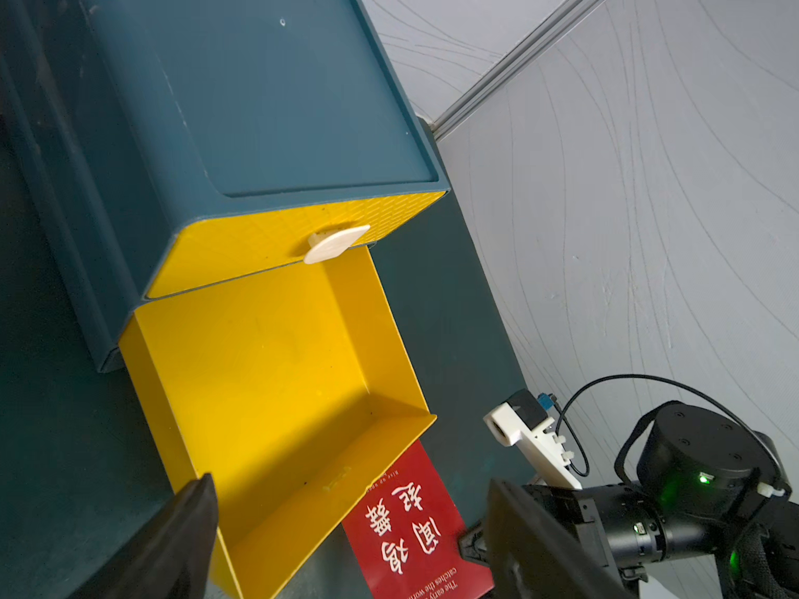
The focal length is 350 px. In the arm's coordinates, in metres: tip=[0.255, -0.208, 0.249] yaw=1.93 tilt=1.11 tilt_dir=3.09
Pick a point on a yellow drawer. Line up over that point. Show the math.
Yellow drawer: pixel (272, 373)
Where the gripper would land: (150, 503)
Error right in the image ≈ 0.051 m
Error up in the image ≈ 0.084 m
Image right, in the arm's axes = (cos(yaw), sin(yaw)) = (cos(1.93), sin(1.93)) = (-0.352, 0.936)
Image up, in the arm's axes = (-sin(yaw), cos(yaw)) = (-0.936, -0.352)
Move = error right × image right + error up × image up = 0.051 × (-0.352, 0.936) + 0.084 × (-0.936, -0.352) = (-0.097, 0.018) m
Goal = tip + move = (0.255, -0.208) + (-0.097, 0.018) = (0.158, -0.190) m
Length of the move = √((-0.097)² + 0.018²) = 0.099 m
Lined up to begin with (within 0.02 m)? 0.099 ≥ 0.02, so no
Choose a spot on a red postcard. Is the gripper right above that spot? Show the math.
Red postcard: pixel (405, 527)
Where the gripper would land: (150, 503)
Error right in the image ≈ 0.190 m
Error up in the image ≈ -0.018 m
Image right, in the arm's axes = (cos(yaw), sin(yaw)) = (cos(1.93), sin(1.93)) = (-0.352, 0.936)
Image up, in the arm's axes = (-sin(yaw), cos(yaw)) = (-0.936, -0.352)
Move = error right × image right + error up × image up = 0.190 × (-0.352, 0.936) + (-0.018) × (-0.936, -0.352) = (-0.050, 0.184) m
Goal = tip + move = (0.255, -0.208) + (-0.050, 0.184) = (0.205, -0.024) m
Length of the move = √((-0.050)² + 0.184²) = 0.191 m
Lined up (within 0.02 m)? 0.191 ≥ 0.02, so no
